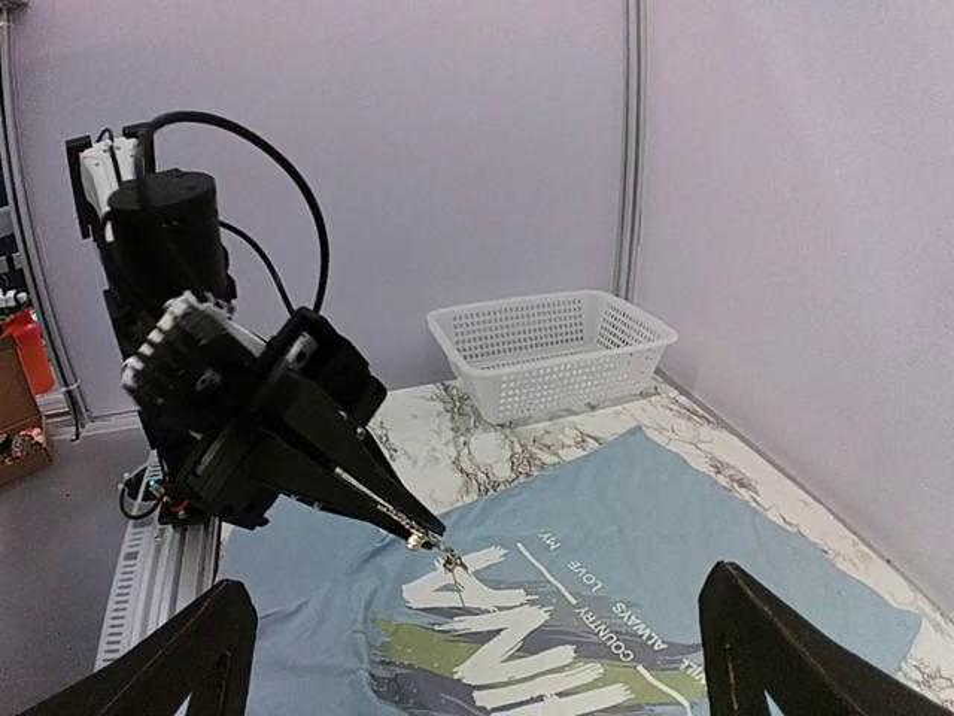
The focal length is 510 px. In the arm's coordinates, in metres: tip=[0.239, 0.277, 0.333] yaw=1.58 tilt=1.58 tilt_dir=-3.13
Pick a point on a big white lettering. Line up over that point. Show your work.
Big white lettering: pixel (506, 636)
Spot straight below the gripper: below the image
Gap right in the image ≈ 0.037 m
Gap up in the image ≈ 0.204 m
Image right, in the arm's axes = (cos(yaw), sin(yaw)) = (cos(1.58), sin(1.58)) = (-0.009, 1.000)
Image up, in the arm's axes = (-sin(yaw), cos(yaw)) = (-1.000, -0.009)
Move = gap right × image right + gap up × image up = 0.037 × (-0.009, 1.000) + 0.204 × (-1.000, -0.009) = (-0.204, 0.035) m
New position = tip + move = (0.239, 0.277) + (-0.204, 0.035) = (0.035, 0.312) m
Length of the move = √((-0.204)² + 0.035²) = 0.207 m
Lined up already (within 0.02 m)? 0.207 ≥ 0.02, so no
